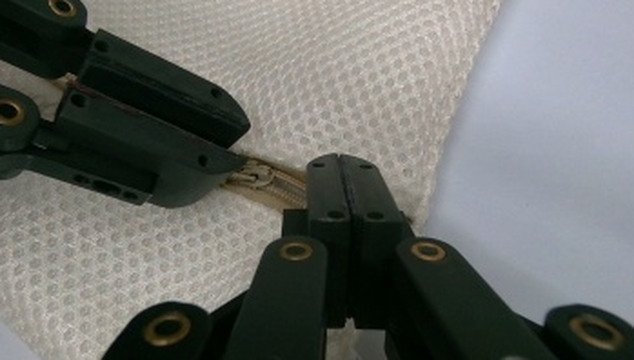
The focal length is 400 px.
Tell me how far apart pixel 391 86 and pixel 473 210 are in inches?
1.71

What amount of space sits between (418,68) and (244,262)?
77 millimetres

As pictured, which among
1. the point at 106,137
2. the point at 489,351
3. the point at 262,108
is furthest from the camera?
the point at 262,108

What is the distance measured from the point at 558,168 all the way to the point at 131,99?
122 millimetres

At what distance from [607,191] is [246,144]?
4.22 inches

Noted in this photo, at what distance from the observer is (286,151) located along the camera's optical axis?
11.9cm

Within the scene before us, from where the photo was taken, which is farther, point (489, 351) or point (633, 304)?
point (633, 304)

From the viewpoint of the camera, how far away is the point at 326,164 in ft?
0.312

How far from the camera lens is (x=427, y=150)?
0.376 ft

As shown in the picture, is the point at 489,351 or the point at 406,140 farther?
the point at 406,140

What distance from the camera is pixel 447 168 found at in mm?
120

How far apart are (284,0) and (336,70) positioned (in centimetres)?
4.4

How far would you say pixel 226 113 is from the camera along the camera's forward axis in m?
0.108

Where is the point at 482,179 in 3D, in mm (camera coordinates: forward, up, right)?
(119, 0, 49)

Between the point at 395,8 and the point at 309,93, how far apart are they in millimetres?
42

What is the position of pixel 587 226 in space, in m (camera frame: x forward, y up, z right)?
(0.112, -0.013, 0.075)

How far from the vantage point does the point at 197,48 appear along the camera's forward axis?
142 millimetres

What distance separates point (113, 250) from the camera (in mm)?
114

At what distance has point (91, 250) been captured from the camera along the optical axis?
11.4cm

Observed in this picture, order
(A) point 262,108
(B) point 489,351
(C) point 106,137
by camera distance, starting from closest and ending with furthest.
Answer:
(B) point 489,351, (C) point 106,137, (A) point 262,108

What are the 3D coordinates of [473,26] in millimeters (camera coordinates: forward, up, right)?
(127, 49, 50)

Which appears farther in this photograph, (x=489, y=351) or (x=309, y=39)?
(x=309, y=39)

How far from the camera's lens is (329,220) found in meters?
0.073
